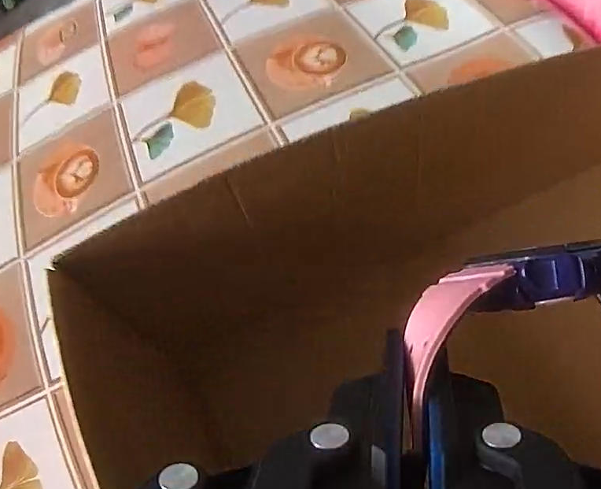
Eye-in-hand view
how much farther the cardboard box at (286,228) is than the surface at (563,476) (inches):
5.2
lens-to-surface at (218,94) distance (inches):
13.3
